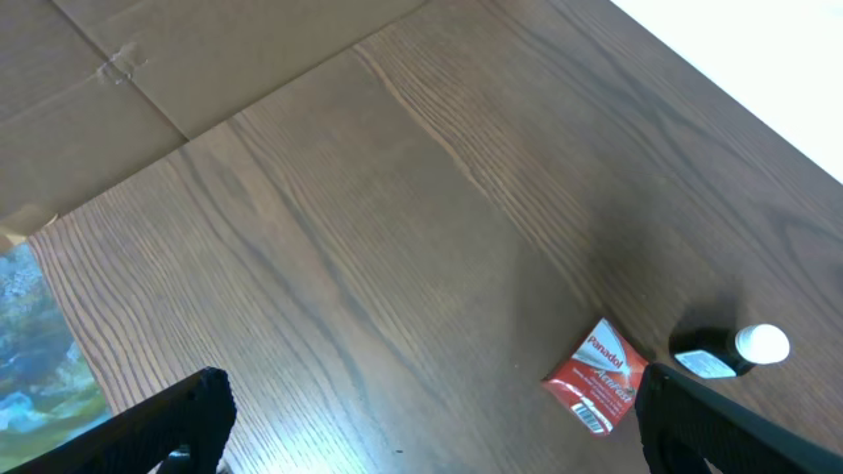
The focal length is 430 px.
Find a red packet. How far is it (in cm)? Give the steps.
Pixel: (596, 382)
Edge pixels: (571, 411), (631, 349)
Span in the image = sqrt((631 - 571)^2 + (411 - 349)^2) = 86 px
Actual span: about 8.2 cm
Depth = focal length * actual span / span in the image = 430 * 8.2 / 86 = 41.0 cm
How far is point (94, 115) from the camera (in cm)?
54.6
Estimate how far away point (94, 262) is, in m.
0.478
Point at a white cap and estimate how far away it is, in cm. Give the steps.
Pixel: (761, 342)
Edge pixels: (762, 324), (762, 364)
Span in the image = 364 - 324 = 40 px
Actual span: about 3.1 cm
Depth = focal length * actual span / span in the image = 430 * 3.1 / 40 = 33.3 cm
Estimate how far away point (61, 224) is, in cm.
49.4
